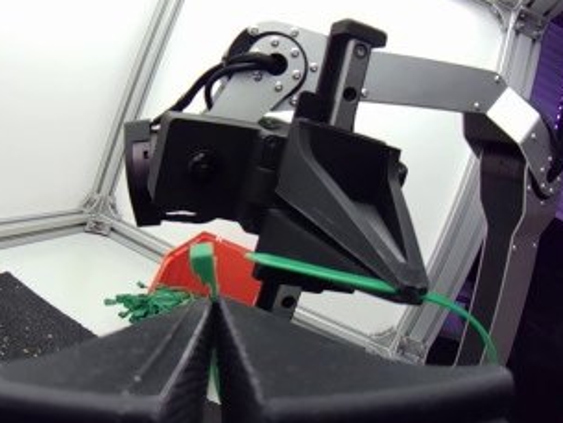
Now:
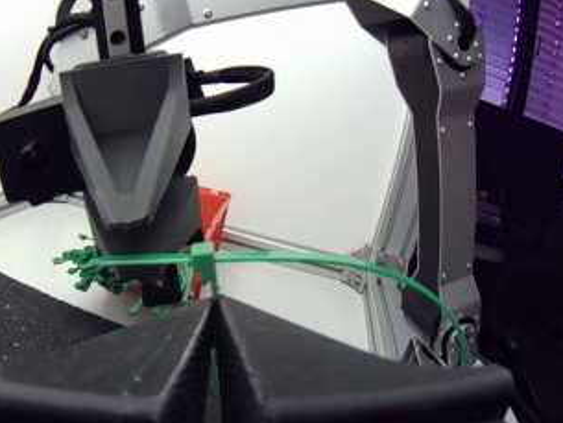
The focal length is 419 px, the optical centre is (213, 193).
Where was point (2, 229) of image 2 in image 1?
[44, 253]
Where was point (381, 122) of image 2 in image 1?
[426, 213]
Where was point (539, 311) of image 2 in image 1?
[538, 407]
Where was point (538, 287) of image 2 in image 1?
[540, 384]
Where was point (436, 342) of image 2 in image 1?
out of view
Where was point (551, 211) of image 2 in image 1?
out of view
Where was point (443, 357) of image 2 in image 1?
out of view
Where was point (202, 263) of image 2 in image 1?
on the gripper
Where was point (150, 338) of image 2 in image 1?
on the gripper
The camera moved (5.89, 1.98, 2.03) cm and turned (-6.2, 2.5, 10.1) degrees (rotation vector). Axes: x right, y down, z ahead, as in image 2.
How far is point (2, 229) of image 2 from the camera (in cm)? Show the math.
Same point in image 1: (44, 253)
Lens distortion: too large to triangulate
Estimated depth ≈ 68.2 cm
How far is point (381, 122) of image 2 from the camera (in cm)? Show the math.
Same point in image 1: (426, 213)
Lens distortion: too large to triangulate
Estimated depth ≈ 71.7 cm
